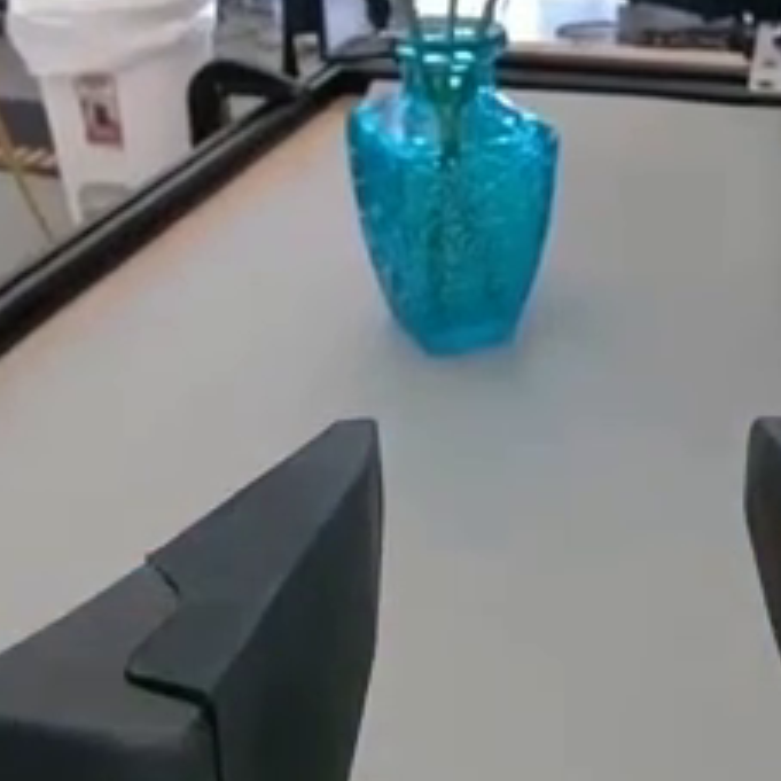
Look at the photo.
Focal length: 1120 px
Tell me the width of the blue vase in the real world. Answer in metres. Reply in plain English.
To grasp the blue vase, the gripper must open about 0.08 m.
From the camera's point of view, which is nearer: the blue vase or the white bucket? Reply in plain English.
Looking at the blue vase and the white bucket, the camera sits closer to the blue vase.
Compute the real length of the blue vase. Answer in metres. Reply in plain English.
The object referred to as the blue vase is roughly 0.13 m long.
